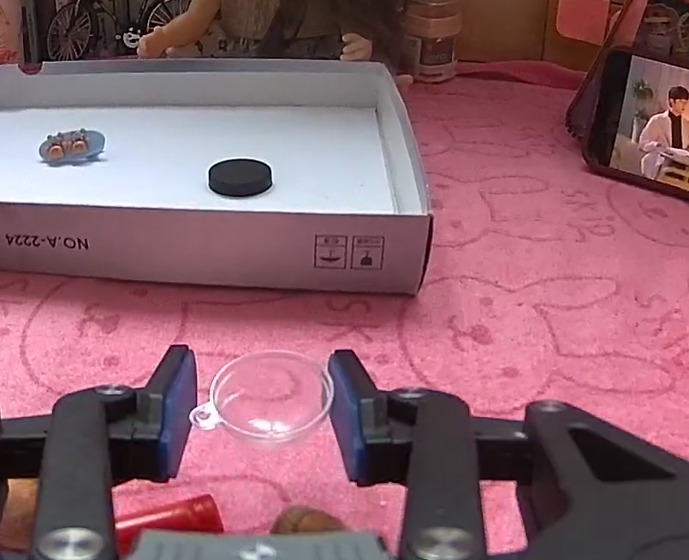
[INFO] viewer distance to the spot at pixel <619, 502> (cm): 7
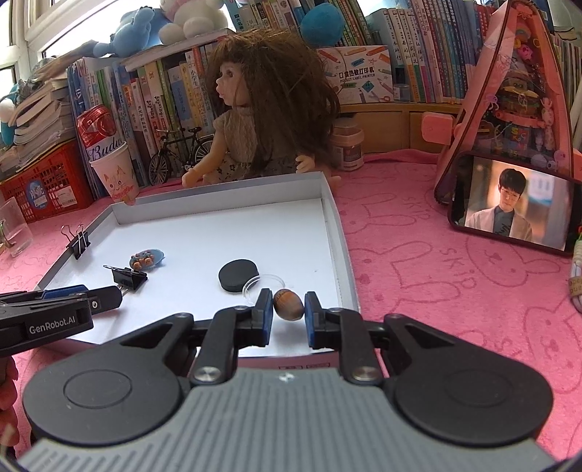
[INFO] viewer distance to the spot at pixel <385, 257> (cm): 22
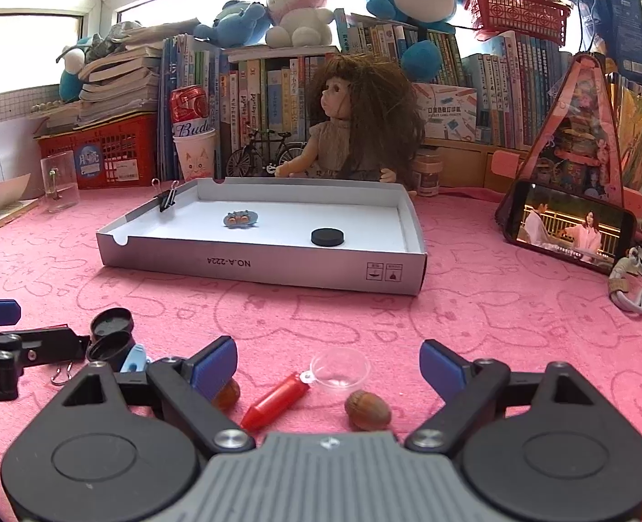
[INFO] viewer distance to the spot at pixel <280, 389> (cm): 16
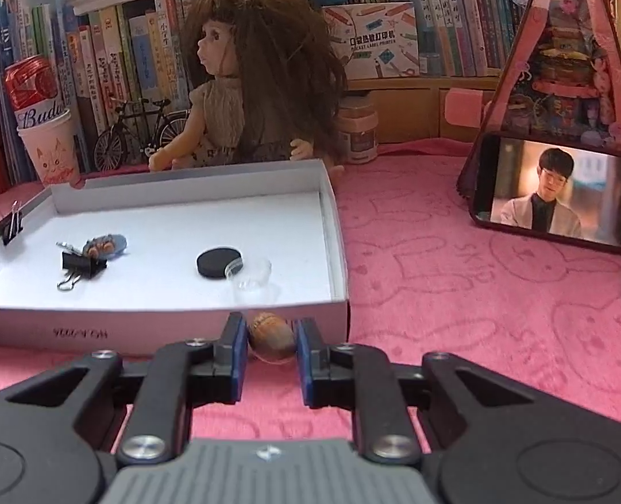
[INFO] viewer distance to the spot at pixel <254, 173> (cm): 41
